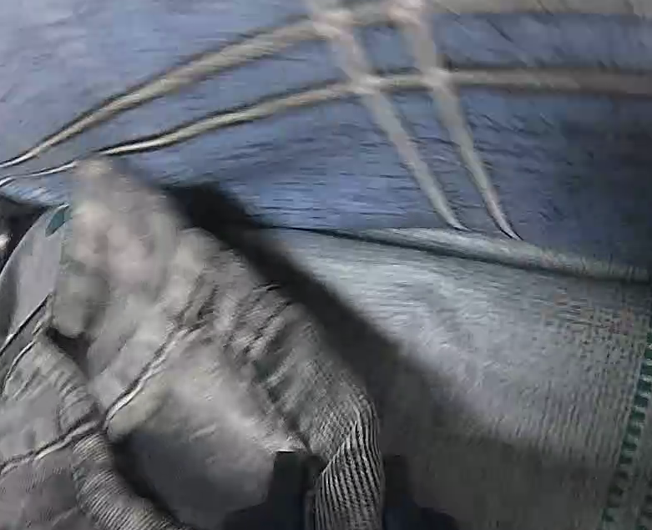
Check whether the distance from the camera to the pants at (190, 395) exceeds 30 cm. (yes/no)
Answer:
No.
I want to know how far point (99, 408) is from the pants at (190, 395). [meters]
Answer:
0.039 m.
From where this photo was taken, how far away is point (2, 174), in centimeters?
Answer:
23.1 cm.
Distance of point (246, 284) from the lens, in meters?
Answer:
0.153 m.
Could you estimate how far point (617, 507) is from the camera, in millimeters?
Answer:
112 mm.
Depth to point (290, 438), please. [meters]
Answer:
0.127 m.
